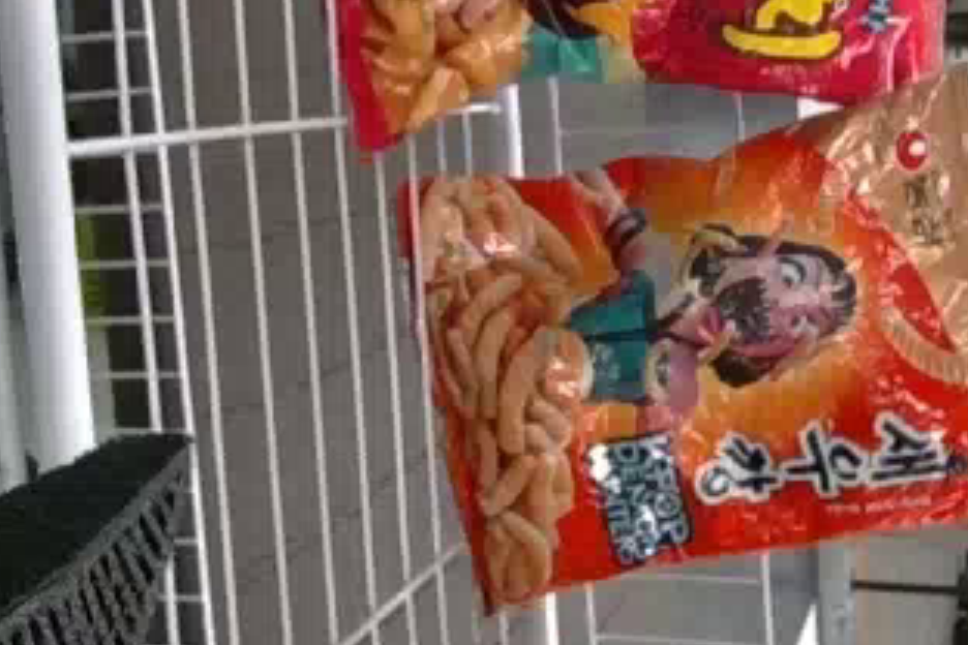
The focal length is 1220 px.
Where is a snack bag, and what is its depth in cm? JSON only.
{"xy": [743, 351], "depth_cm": 42.2}
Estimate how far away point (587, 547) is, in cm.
44.1
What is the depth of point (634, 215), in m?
0.438
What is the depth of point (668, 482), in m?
0.436
